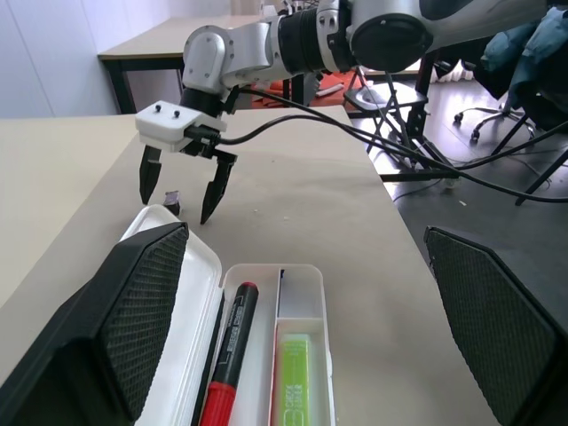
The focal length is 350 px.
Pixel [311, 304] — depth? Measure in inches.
11.3 in

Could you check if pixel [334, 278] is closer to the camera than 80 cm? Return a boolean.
true

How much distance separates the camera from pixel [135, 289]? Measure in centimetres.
6.8 cm

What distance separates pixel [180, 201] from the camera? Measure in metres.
0.416 m

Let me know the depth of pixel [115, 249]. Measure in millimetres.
76 mm

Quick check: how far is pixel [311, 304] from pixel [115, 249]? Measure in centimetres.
22.9 cm

